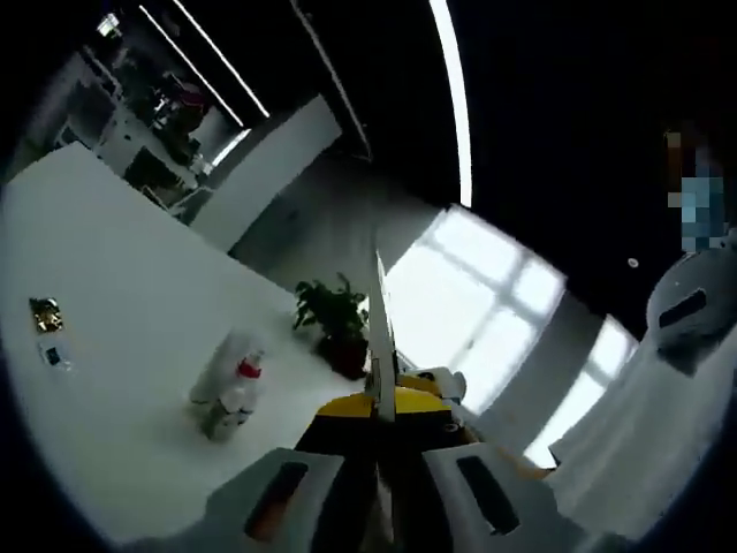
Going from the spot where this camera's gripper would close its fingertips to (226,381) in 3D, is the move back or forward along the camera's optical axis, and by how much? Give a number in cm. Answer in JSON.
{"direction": "forward", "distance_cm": 17.1}

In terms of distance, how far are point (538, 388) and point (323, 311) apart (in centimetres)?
226.8

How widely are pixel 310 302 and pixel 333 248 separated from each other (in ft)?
6.92

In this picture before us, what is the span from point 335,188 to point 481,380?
3.24m

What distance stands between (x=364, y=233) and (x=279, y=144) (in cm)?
159.2

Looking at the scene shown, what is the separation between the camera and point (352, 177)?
353.1 cm

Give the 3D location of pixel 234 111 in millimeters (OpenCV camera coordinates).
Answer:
(-3394, -4027, 4207)

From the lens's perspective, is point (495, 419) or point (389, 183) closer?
point (495, 419)

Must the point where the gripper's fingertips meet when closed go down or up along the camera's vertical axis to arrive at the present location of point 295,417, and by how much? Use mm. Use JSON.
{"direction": "down", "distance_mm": 296}

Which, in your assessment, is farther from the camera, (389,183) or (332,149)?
(332,149)

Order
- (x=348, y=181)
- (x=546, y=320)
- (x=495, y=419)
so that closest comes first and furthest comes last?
1. (x=495, y=419)
2. (x=546, y=320)
3. (x=348, y=181)

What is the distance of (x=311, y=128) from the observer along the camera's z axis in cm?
266.3

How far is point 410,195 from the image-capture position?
3.13m

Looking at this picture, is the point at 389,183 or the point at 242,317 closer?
the point at 242,317

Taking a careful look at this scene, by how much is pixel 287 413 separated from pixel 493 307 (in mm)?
2383

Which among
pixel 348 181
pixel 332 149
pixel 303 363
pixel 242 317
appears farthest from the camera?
pixel 332 149

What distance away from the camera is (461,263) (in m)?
2.64

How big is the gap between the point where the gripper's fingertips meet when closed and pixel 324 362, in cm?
100.1

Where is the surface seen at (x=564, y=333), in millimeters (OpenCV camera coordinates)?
(2034, 606, 1957)

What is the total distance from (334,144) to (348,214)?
162.4cm

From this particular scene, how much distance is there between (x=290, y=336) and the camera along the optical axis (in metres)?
0.99

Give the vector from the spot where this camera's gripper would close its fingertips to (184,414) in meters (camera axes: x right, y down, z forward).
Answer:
(-0.295, 0.166, 0.126)

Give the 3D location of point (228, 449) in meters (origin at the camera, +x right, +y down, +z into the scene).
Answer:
(-0.233, 0.278, 0.265)

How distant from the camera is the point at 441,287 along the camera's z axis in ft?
8.56

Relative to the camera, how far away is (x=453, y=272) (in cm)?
263.2

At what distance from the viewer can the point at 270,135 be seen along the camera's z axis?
2346 millimetres

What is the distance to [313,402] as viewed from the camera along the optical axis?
25.36 inches
